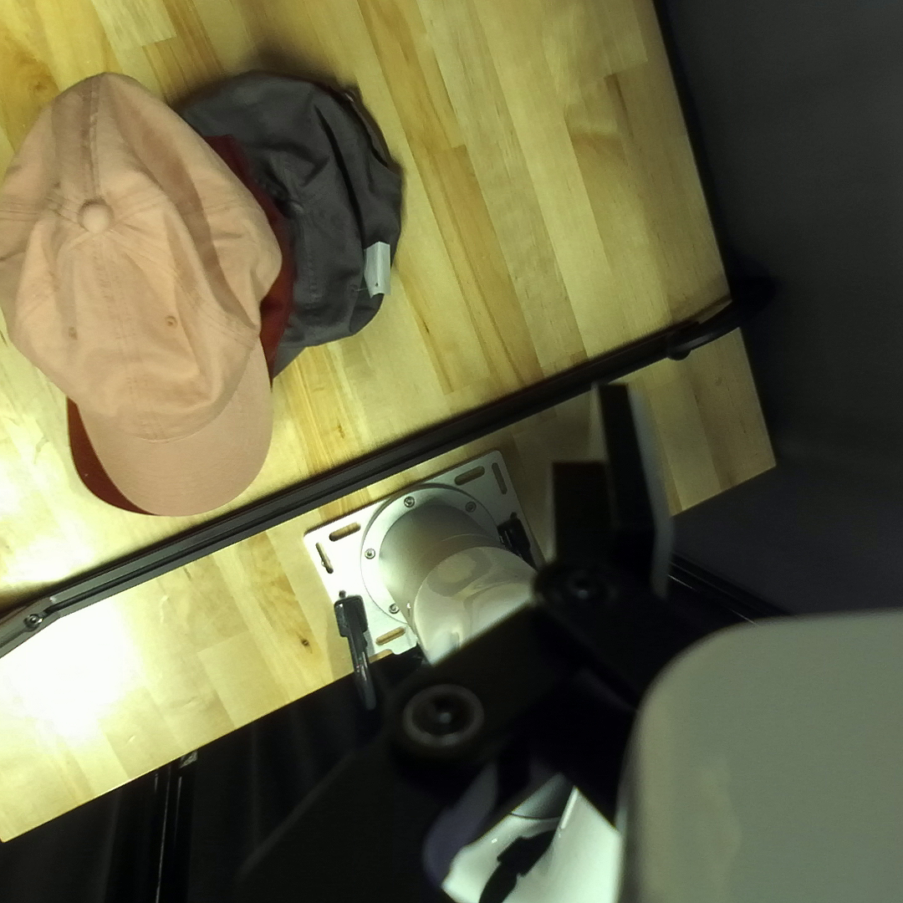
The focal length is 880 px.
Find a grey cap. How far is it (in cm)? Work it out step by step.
Location: (303, 133)
Opposite edges: (263, 72), (359, 330)
Apparent size = sqrt((359 - 263)^2 + (330 - 72)^2) = 275 px
Real size ≈ 18.7 cm
Depth = focal length * real size / apparent size = 880 * 18.7 / 275 = 59.8 cm
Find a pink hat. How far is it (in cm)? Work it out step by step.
Location: (131, 237)
Opposite edges: (42, 370), (263, 213)
Apparent size = sqrt((263 - 42)^2 + (370 - 213)^2) = 271 px
Real size ≈ 16.6 cm
Depth = focal length * real size / apparent size = 880 * 16.6 / 271 = 53.9 cm
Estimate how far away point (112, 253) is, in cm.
52.2
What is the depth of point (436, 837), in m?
0.086
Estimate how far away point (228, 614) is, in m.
0.722
